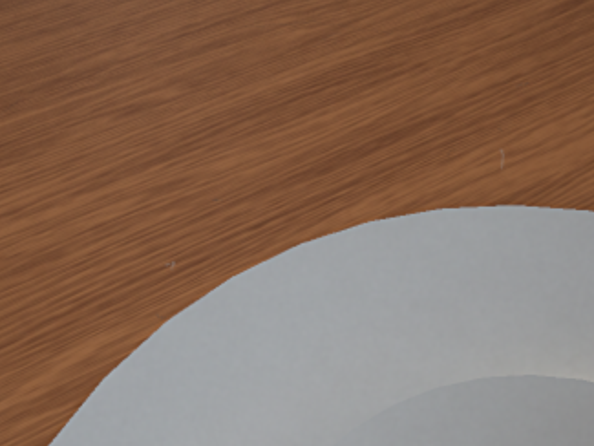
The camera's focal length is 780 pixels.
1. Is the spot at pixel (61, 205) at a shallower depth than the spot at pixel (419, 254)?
no
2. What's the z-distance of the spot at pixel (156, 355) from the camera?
214 mm
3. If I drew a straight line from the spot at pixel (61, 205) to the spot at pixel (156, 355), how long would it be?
88 mm
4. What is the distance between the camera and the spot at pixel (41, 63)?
338 mm
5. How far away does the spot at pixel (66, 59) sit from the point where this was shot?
339 mm
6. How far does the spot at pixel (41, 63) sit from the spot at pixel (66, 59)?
11 mm
